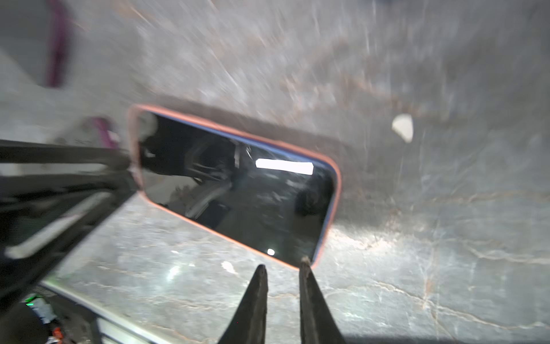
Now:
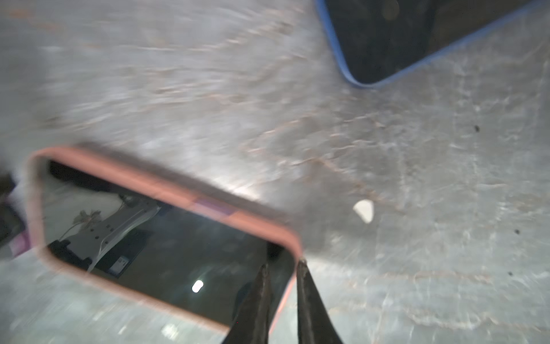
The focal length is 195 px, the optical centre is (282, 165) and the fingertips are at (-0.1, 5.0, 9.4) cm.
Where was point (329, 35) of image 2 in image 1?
out of view
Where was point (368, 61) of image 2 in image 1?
out of view
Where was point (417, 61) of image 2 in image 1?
out of view
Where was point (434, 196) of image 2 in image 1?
[484, 99]
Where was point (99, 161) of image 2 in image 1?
[174, 111]
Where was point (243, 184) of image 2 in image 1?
[285, 116]
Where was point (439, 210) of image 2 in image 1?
[494, 116]
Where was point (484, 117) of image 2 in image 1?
out of view
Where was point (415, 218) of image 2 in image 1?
[463, 129]
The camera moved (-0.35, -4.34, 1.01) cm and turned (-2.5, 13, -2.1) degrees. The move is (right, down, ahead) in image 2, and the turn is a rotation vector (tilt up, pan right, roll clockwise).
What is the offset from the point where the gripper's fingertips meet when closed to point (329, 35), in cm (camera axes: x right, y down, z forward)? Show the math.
Same point in image 1: out of view, so can't triangulate
Depth ≈ 7.7 cm
Right of the camera ≈ 1.9 cm
Down from the camera ≈ -4.8 cm
From the fingertips = (right, down, depth) - fingertips = (1.9, -4.8, 7.7) - (-0.1, 5.0, 9.4) = (2.0, -9.8, -1.7) cm
Between the fingers? no
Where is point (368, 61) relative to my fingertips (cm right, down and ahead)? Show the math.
Same point in image 1: out of view, so can't triangulate
Depth ≈ 7.7 cm
Right of the camera ≈ 3.4 cm
Down from the camera ≈ -3.9 cm
From the fingertips = (right, down, depth) - fingertips = (3.4, -3.9, 7.7) - (-0.1, 5.0, 9.4) = (3.5, -8.9, -1.7) cm
Between the fingers? no
